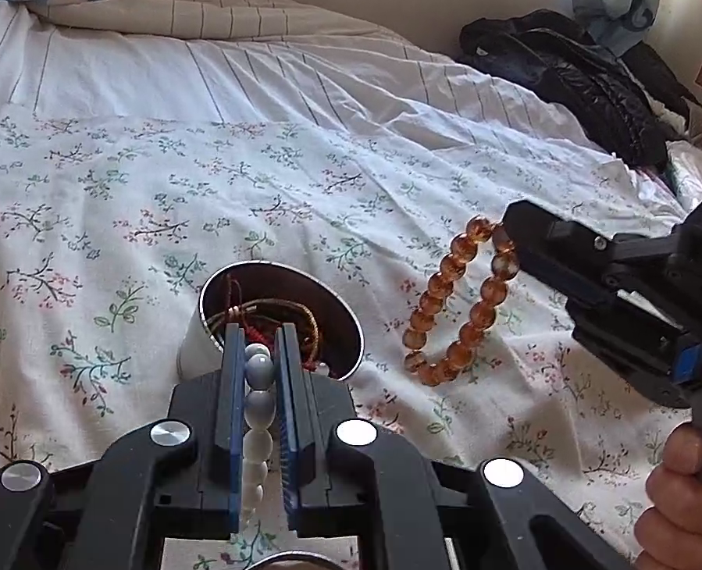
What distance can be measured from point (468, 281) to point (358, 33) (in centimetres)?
72.3

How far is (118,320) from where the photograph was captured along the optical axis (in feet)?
0.88

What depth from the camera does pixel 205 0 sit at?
0.79m

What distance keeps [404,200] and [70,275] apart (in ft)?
1.09

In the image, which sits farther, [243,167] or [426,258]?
[243,167]

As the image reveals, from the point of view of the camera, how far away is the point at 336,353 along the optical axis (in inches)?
11.50

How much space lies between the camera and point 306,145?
1.782 feet

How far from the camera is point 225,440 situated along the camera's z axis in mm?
81

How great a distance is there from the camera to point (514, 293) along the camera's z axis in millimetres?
400

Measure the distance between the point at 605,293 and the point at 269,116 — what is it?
519mm

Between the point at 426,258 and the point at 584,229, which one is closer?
the point at 584,229

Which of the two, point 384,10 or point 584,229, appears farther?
point 384,10

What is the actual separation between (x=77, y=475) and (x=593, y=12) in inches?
64.11

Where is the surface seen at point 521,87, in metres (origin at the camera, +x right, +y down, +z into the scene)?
(0.367, -0.384, 0.892)

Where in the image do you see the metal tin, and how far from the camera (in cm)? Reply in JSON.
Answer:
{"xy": [337, 330], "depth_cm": 30.1}

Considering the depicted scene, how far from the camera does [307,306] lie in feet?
1.02

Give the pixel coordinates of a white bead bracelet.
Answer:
(260, 413)

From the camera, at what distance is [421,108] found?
72.6 centimetres

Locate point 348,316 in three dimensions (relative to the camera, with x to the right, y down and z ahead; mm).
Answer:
(-1, 19, 299)
